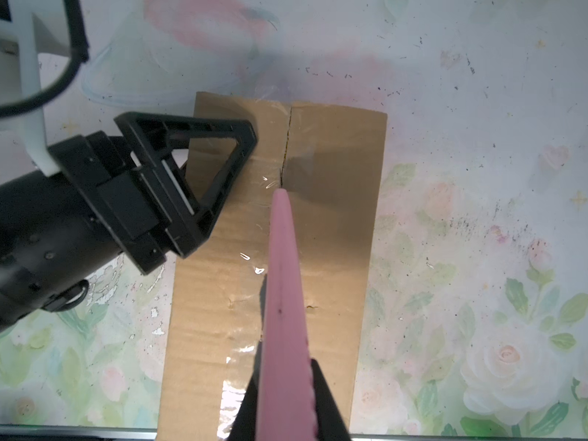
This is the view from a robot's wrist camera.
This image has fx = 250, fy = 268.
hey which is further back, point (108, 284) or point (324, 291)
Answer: Point (108, 284).
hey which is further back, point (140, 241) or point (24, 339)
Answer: Point (24, 339).
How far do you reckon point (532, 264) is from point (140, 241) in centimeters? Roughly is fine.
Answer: 48cm.
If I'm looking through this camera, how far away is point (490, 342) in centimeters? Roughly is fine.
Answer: 35cm.
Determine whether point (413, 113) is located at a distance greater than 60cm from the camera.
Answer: No.
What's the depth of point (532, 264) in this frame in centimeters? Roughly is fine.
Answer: 36cm.
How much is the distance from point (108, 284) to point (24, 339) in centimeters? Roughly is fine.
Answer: 13cm.
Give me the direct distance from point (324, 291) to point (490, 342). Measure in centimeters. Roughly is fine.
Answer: 33cm.
